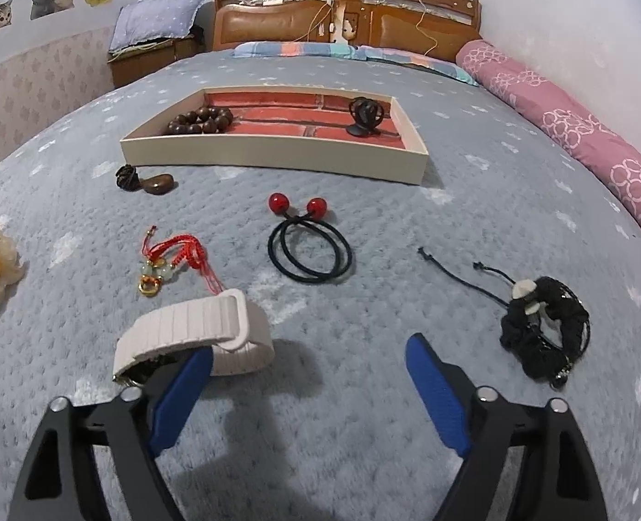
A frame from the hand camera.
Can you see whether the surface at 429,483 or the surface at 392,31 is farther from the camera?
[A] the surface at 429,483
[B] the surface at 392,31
B
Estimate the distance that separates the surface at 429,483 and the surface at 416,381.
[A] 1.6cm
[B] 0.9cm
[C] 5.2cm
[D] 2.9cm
C
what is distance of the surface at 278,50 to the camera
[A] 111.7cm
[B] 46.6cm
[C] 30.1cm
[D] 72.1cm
A
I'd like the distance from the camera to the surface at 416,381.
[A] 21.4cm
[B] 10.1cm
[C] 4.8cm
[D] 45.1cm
B
